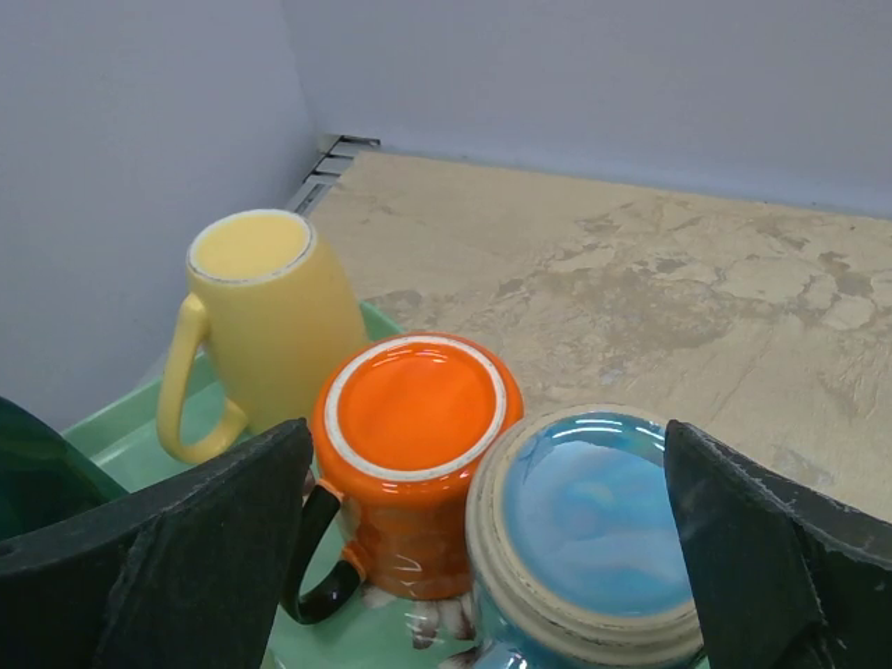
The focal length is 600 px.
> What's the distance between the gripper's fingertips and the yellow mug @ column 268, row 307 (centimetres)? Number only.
15.1
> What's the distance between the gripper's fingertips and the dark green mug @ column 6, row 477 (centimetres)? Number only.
17.2
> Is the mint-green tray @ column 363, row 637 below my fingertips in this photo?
yes
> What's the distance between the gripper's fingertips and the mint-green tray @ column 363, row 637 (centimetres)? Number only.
15.4
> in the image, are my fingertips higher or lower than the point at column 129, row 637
higher
